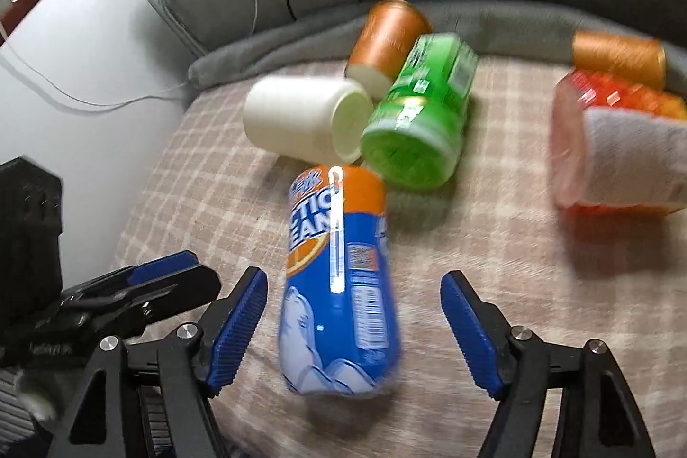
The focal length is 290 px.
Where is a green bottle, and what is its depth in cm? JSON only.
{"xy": [411, 141], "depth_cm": 16.5}
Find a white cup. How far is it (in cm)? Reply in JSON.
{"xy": [314, 119], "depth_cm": 19.8}
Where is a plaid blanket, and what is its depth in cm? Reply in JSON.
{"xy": [561, 273], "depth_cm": 14.1}
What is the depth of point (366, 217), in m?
0.16
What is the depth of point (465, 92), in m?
0.19
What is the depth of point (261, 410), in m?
0.16
